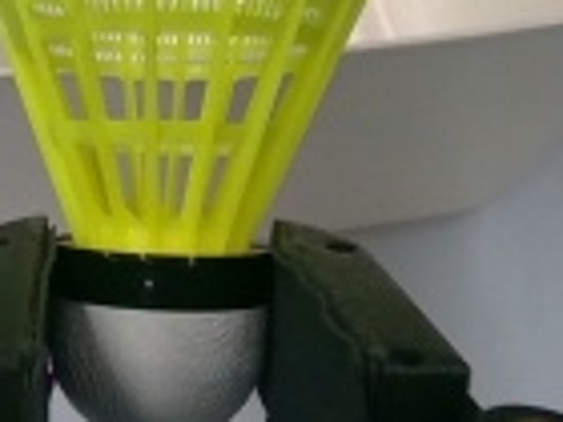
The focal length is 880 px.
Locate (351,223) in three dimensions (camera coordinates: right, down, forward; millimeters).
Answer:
(25, 5, 360)

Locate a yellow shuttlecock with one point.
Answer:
(186, 2)

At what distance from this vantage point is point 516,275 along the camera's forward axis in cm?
38.5

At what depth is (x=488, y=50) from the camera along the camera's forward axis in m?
0.247

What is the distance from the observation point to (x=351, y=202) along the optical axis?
33.5cm

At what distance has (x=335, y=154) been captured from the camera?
0.289 m

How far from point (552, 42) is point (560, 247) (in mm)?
157

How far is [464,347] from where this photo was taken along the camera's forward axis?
364 mm

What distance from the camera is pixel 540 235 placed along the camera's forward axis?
15.59 inches

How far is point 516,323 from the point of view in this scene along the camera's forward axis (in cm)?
37.5

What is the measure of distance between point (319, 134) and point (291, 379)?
184mm

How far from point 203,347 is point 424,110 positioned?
0.639ft

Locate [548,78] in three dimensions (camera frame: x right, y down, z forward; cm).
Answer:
(7.4, -3.8, 27.7)

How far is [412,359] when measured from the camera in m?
0.076

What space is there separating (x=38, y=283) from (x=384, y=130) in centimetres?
20.6
